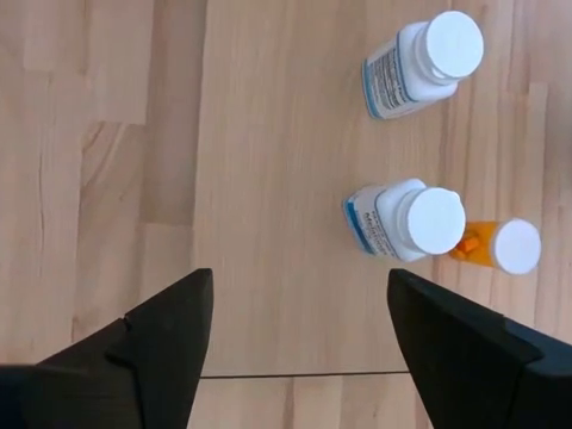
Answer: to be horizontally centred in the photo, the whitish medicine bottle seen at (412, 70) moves left.
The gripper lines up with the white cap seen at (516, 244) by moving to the right.
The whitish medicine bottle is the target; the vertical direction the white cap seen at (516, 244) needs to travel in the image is up.
